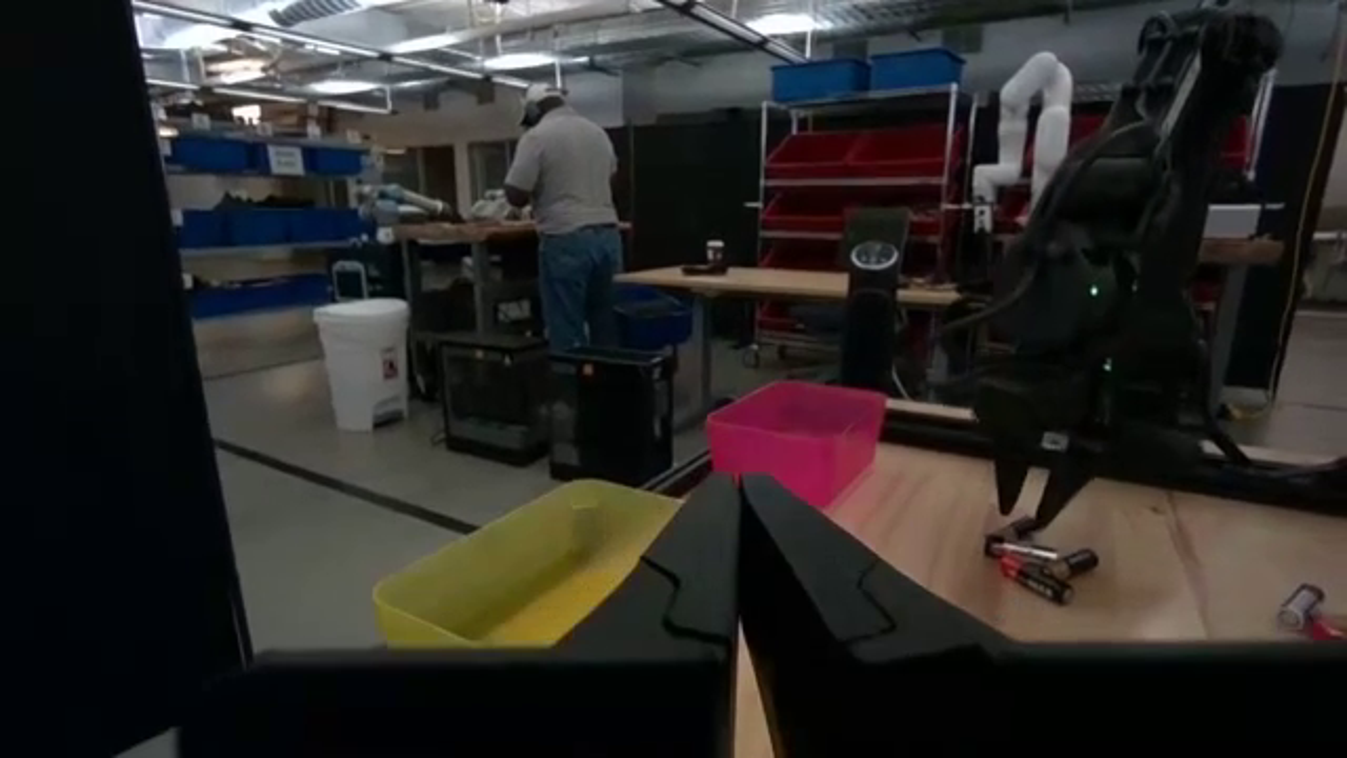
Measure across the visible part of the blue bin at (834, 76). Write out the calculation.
Actual span ≈ 52.2 cm
Edge pixels: (774, 84), (868, 74)
Apparent span = √((868 − 774)² + (84 − 74)²) = 95 px
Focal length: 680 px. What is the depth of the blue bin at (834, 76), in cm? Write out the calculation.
Distance = focal length × actual span ÷ apparent span = 680 × 52.2 ÷ 95 = 373.6 cm
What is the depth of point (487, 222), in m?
3.617
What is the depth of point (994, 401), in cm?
47.5
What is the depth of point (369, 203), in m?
3.800
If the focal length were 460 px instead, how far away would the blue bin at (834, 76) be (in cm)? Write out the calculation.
Distance = focal length × actual span ÷ apparent span = 460 × 52.2 ÷ 95 = 252.8 cm
